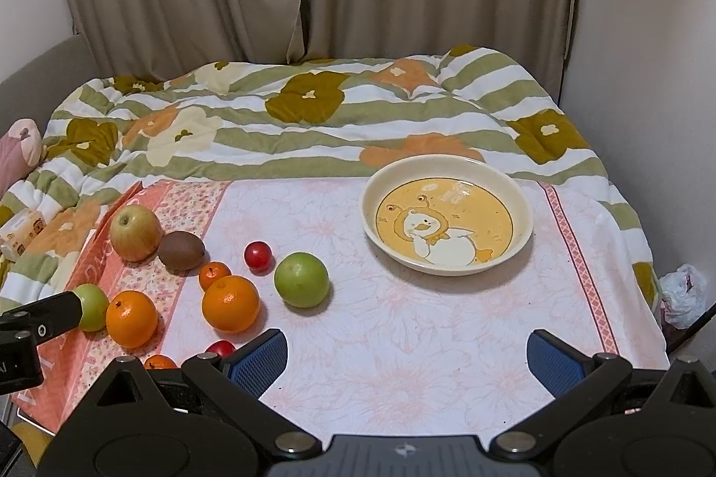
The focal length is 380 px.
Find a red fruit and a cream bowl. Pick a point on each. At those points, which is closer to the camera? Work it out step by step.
Red fruit: at (257, 253), depth ≈ 38.1 cm
Cream bowl: at (425, 166), depth ≈ 49.0 cm
Comparison: 38.1 < 49.0
Answer: red fruit
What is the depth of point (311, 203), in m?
0.47
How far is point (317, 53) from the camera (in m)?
1.28
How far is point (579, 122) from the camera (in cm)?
128.9
